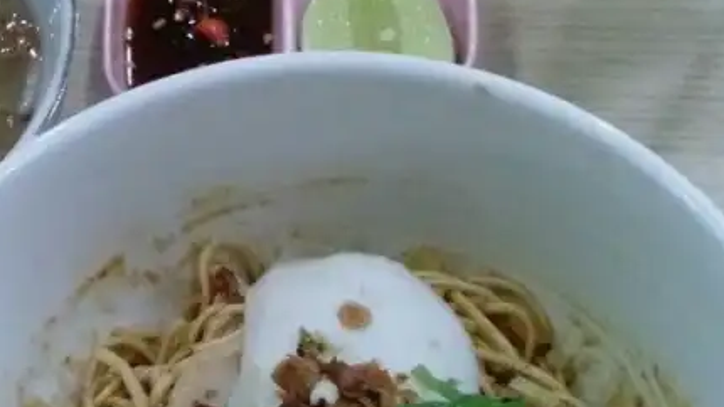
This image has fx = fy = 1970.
The distance between the lens and the lime wedge at (377,10) is 0.484 metres.
The 3D distance between the lime wedge at (377,10) and the dark sauce at (199,4) comes to 0.045 metres.
The range from the camera to the dark sauce at (199,4) is 0.494 metres.
